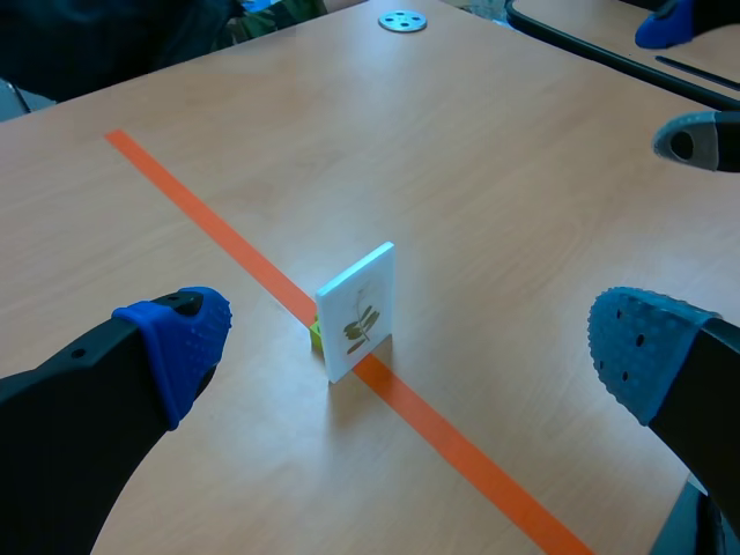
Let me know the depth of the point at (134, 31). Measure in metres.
0.667 m
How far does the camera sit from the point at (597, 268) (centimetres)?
38.9 cm
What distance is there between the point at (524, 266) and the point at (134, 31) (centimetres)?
66.4 cm
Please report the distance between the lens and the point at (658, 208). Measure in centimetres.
44.1 cm
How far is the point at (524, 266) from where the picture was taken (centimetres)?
38.8 cm
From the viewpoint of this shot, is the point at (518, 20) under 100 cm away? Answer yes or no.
yes
